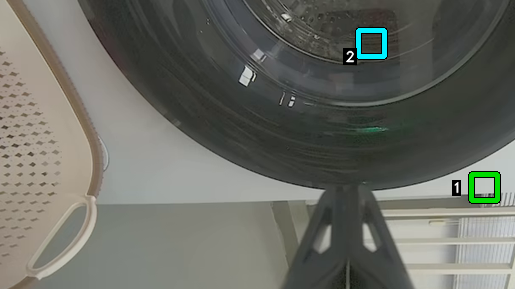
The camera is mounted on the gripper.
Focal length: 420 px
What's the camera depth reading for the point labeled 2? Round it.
Roughly 0.42m from the viewpoint.
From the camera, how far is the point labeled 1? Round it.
Maybe 0.46m.
